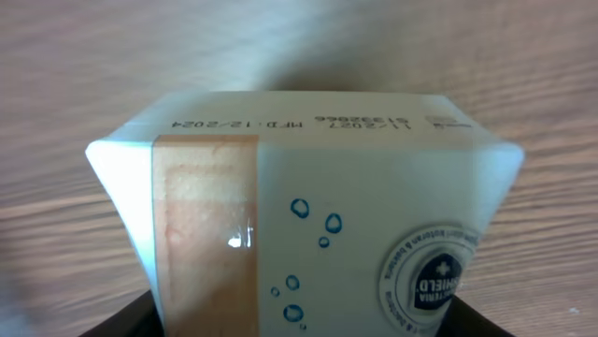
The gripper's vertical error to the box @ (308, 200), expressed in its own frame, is 0.043 m up.
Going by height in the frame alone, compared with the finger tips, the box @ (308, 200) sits higher.
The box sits 0.055 m from the camera.
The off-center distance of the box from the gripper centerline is 0.003 m right.
